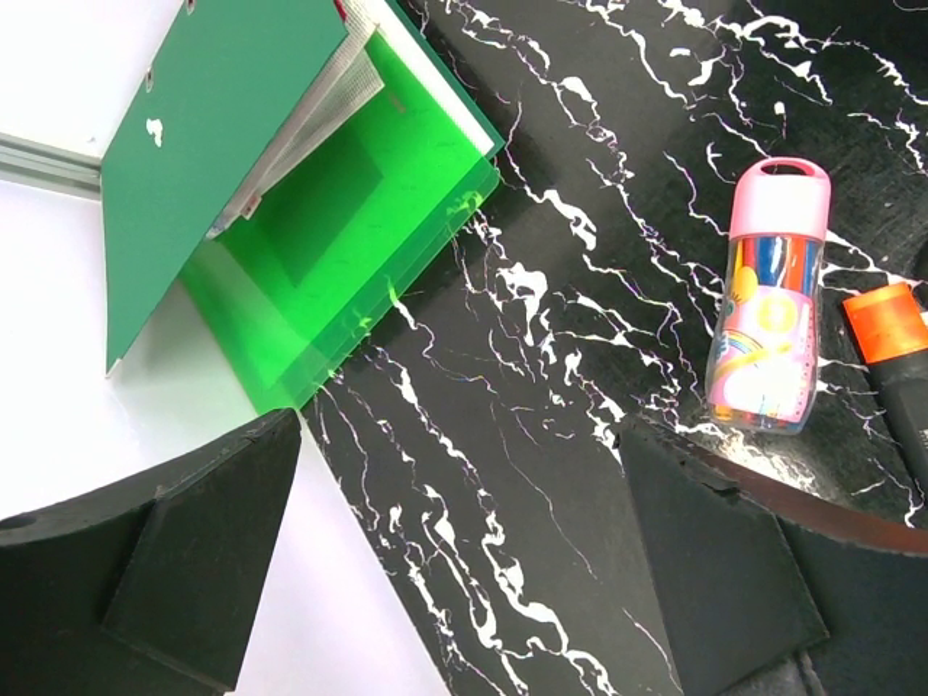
Q1. Estimate the distance from the fingertips to the orange-red cap at <885, 315>. Answer in a sentence.
A1. The separation between the fingertips and the orange-red cap at <885, 315> measures 23 cm.

Q2. Is the pink cap at <775, 203> to the gripper's left or to its right? Answer in a sentence.
A2. Relative to my fingers, the pink cap at <775, 203> is on my right.

